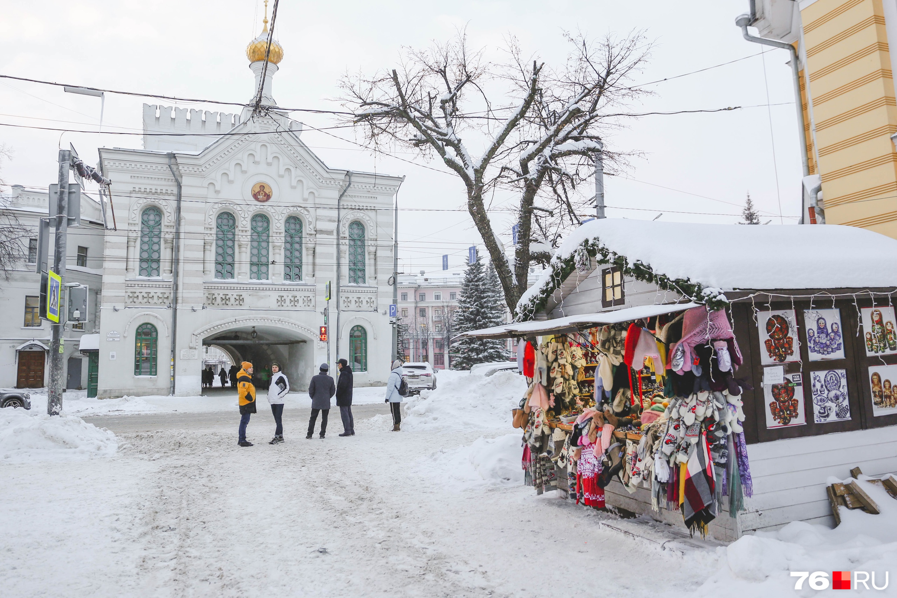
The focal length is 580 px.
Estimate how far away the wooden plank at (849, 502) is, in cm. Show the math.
Edge pixels: (838, 496), (863, 507)
Real size: about 27.0 cm
Size in the image = sqrt((863 - 838)^2 + (507 - 496)^2) = 27 px
Distance = focal length * real size / size in the image = 580 * 27.0 / 27 = 580.0 cm
